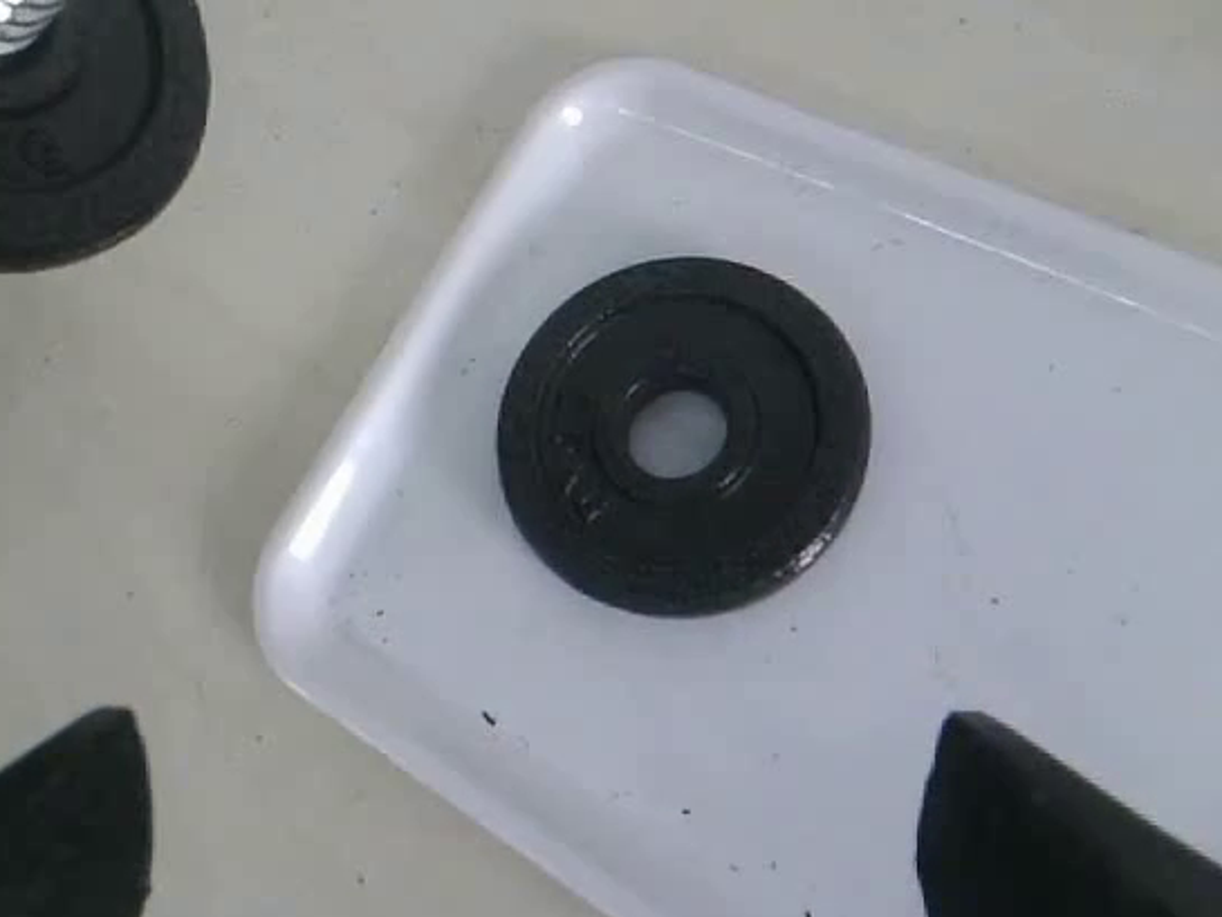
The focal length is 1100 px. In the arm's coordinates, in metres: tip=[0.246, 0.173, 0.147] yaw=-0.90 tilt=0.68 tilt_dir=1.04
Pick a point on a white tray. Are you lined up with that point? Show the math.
White tray: pixel (1043, 566)
Going straight down, the gripper lands at: (704, 794)
Offset right in the image ≈ 0.079 m
Offset up in the image ≈ 0.052 m
Image right, in the arm's axes = (cos(yaw), sin(yaw)) = (cos(-0.90), sin(-0.90)) = (0.622, -0.783)
Image up, in the arm's axes = (-sin(yaw), cos(yaw)) = (0.783, 0.622)
Move = offset right × image right + offset up × image up = 0.079 × (0.622, -0.783) + 0.052 × (0.783, 0.622) = (0.090, -0.030) m
Goal = tip + move = (0.246, 0.173) + (0.090, -0.030) = (0.336, 0.143) m
Distance to move = √(0.090² + (-0.030)²) = 0.095 m
Lined up (within 0.02 m)? 0.095 ≥ 0.02, so no
